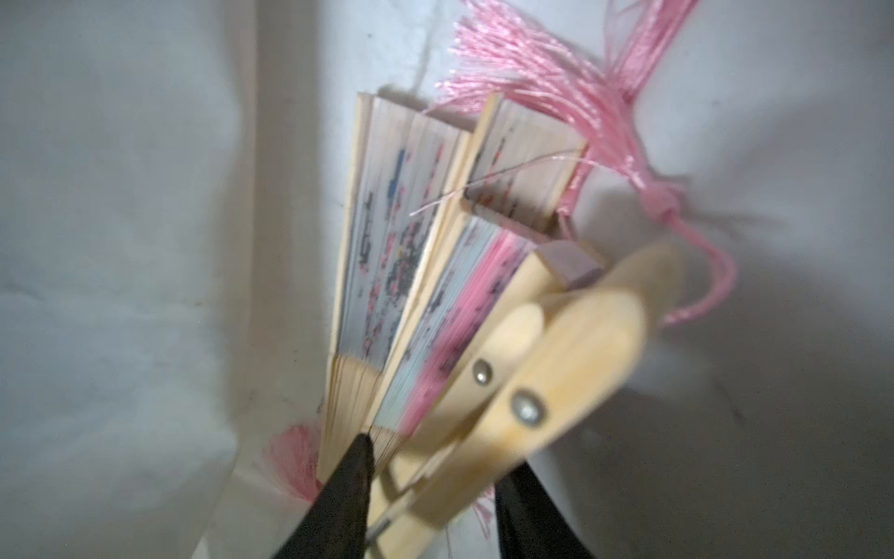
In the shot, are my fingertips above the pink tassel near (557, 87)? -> No.
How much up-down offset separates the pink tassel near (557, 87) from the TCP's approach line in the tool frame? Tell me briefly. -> Around 9.2 centimeters up, I think.
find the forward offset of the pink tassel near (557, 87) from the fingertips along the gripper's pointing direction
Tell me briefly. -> Roughly 2.5 centimeters.
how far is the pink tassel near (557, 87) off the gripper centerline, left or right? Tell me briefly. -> From here, 2.9 centimeters to the right.
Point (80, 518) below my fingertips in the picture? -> Yes.
